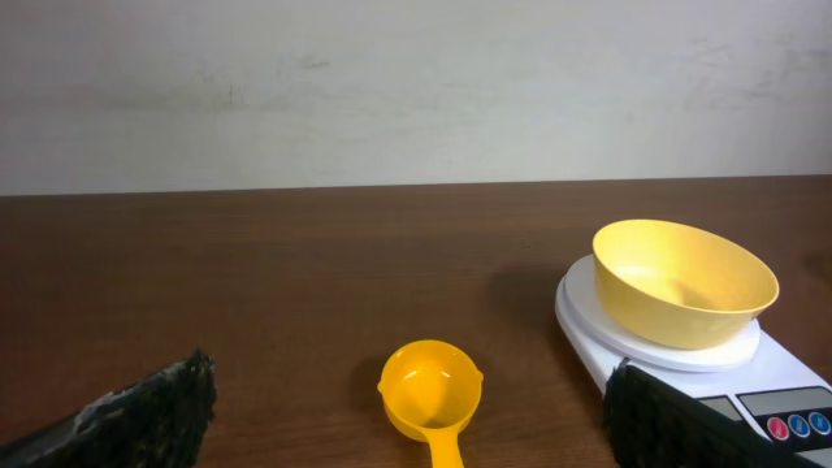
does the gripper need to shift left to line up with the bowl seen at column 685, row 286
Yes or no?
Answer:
No.
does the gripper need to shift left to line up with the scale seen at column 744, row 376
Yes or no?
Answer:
No.
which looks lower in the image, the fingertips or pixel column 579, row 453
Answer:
In the image, pixel column 579, row 453 appears lower than the fingertips.
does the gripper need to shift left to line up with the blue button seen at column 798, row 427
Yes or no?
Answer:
No.
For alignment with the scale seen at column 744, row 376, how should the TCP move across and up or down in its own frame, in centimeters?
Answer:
The alignment correction needed for the scale seen at column 744, row 376 in the end effector's frame is 22.9 cm right and 14.5 cm down.
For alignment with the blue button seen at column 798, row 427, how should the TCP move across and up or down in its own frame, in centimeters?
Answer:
In gripper coordinates, pointing the fingers straight at the blue button seen at column 798, row 427 calls for a shift of 24.0 cm right and 15.1 cm down.
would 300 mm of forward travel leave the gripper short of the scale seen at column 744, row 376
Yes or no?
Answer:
No.
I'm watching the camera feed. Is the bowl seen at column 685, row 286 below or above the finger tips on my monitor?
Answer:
In the shot, the bowl seen at column 685, row 286 is above the finger tips.
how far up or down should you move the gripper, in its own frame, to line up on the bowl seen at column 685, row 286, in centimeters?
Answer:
The up/down move of the end effector in its own frame that lines it up with the bowl seen at column 685, row 286 is 11.9 cm down.
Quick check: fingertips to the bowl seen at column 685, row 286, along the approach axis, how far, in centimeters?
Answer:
Measured along the approach axis, the fingertips are short of the bowl seen at column 685, row 286 by 22.3 cm.
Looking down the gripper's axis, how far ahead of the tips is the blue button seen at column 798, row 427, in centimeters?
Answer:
Projected onto the approach axis, the distance from the fingertips to the blue button seen at column 798, row 427 comes to 11.2 cm.
